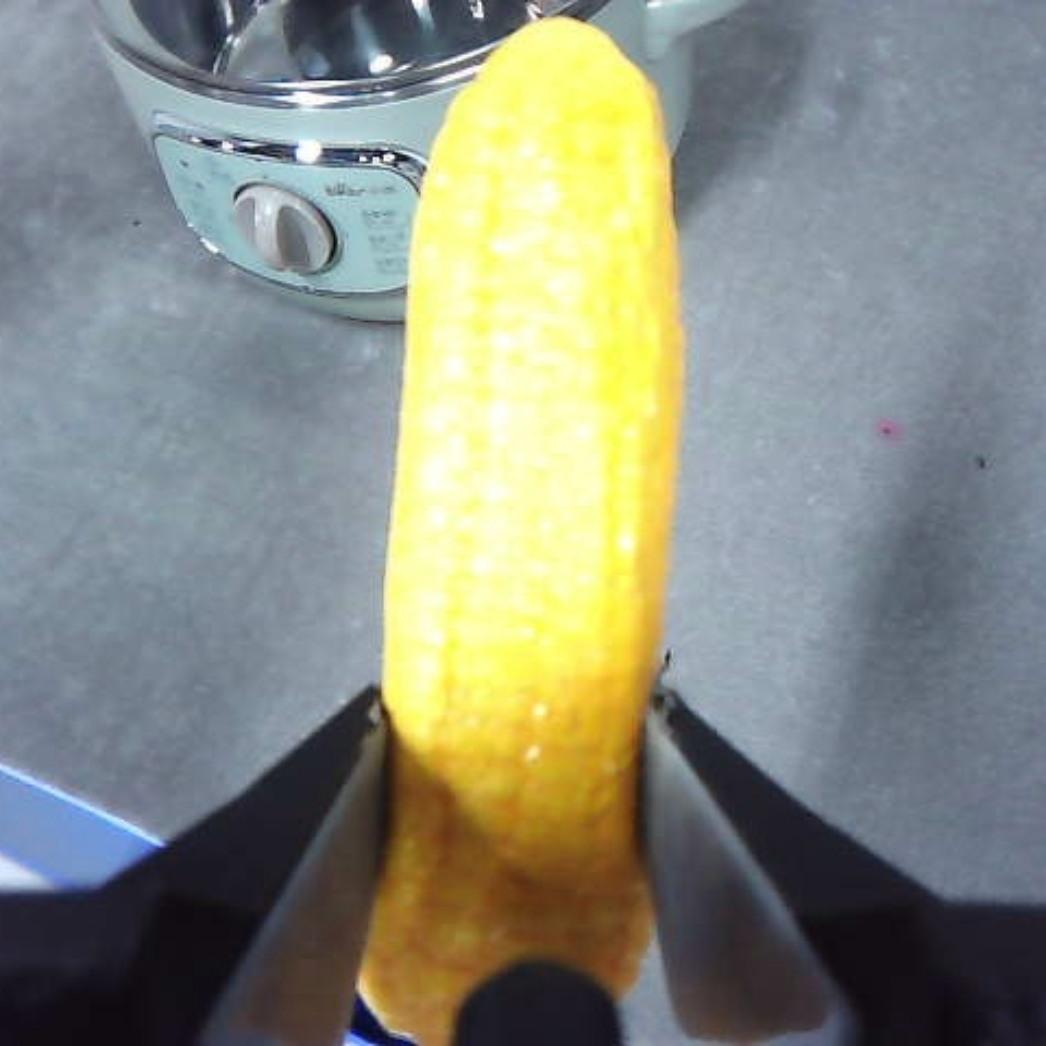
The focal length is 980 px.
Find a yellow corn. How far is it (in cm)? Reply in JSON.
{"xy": [539, 436], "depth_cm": 11.3}
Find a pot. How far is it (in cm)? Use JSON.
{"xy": [354, 219], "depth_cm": 35.7}
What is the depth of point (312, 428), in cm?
43.2
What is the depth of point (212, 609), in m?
0.399
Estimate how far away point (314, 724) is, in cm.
37.3
